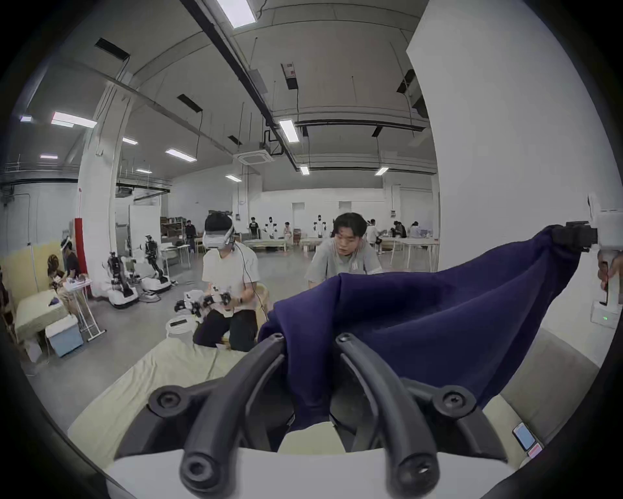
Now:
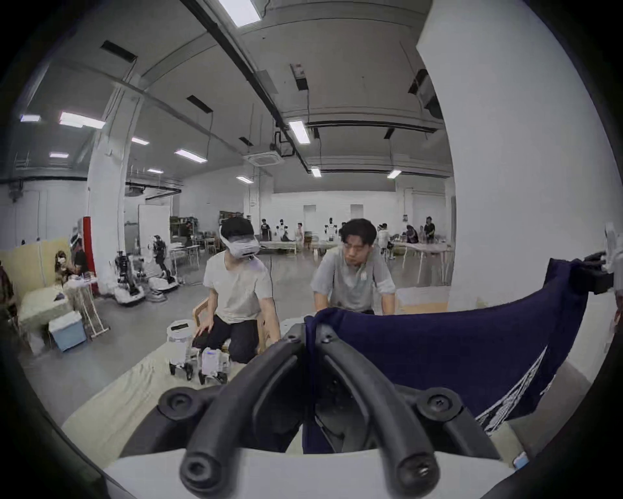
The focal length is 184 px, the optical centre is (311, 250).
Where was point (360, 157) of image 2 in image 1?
[348, 154]
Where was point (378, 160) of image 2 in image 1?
[366, 158]
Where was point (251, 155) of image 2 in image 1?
[241, 153]
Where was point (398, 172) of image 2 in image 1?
[386, 169]
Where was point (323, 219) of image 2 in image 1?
[311, 216]
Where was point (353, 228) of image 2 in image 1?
[344, 221]
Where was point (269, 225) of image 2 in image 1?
[258, 223]
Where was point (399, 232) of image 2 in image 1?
[387, 227]
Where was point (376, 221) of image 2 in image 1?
[365, 215]
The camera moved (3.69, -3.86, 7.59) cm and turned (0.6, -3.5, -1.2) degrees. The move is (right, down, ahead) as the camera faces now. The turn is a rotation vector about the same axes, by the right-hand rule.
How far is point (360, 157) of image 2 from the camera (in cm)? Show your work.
Match in image 1: (348, 154)
Lens distortion: too large to triangulate
Estimated depth ≈ 754.7 cm
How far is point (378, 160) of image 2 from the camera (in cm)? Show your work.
Match in image 1: (366, 158)
Lens distortion: too large to triangulate
Estimated depth ≈ 744.4 cm
